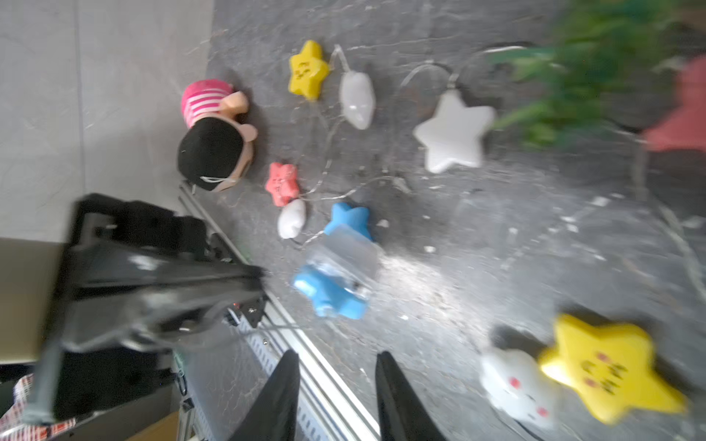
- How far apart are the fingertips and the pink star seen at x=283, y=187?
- 0.268 meters
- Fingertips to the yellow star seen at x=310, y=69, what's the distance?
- 0.289 meters
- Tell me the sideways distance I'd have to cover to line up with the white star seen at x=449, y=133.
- 0.085 meters to the right
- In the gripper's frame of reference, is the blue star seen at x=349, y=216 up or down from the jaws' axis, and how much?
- 0.026 meters down
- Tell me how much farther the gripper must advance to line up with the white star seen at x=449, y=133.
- 0.142 meters
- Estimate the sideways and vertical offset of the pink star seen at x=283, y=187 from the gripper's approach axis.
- 0.080 meters to the left, 0.024 meters down
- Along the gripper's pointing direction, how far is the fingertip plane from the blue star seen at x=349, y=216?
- 0.176 meters
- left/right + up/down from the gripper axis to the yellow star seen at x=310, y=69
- 0.038 meters to the left, 0.107 meters up
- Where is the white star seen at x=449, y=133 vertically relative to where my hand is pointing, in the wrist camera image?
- 0.058 meters up
